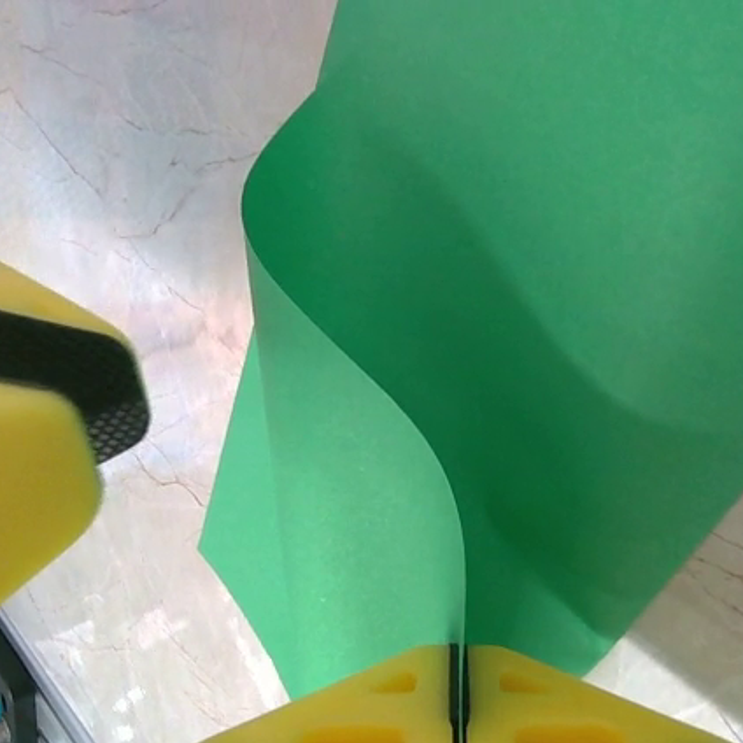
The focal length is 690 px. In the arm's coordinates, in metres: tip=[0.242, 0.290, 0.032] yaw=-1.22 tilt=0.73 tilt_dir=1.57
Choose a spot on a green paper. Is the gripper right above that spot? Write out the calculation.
Green paper: at (591, 240)
Going straight down, the gripper lands at: (542, 623)
Offset right in the image ≈ 0.006 m
Offset up in the image ≈ 0.058 m
Image right, in the arm's axes = (cos(yaw), sin(yaw)) = (cos(-1.22), sin(-1.22)) = (0.344, -0.939)
Image up, in the arm's axes = (-sin(yaw), cos(yaw)) = (0.939, 0.344)
Move = offset right × image right + offset up × image up = 0.006 × (0.344, -0.939) + 0.058 × (0.939, 0.344) = (0.057, 0.014) m
Goal = tip + move = (0.242, 0.290) + (0.057, 0.014) = (0.299, 0.304) m
Length of the move = √(0.057² + 0.014²) = 0.059 m
Lined up (within 0.02 m)? 0.059 ≥ 0.02, so no
